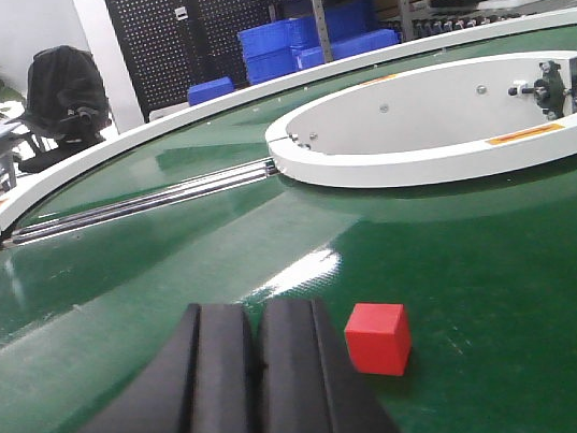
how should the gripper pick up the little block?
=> line the fingers up with two opposite flat sides and close gently so it doesn't slip or get knocked away.
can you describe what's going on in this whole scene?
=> a dark gripper reaches in from the bottom edge over a shiny green surface, with a small red cube just to the right of it. a white curved rim runs around an opening on the right, and a long metal strip lies along the left. in the background there's a black chair back, some blue bins and a dark panel.
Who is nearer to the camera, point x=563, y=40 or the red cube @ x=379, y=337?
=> red cube @ x=379, y=337
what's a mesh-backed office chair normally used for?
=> it's for sitting on, usually while working at a desk.
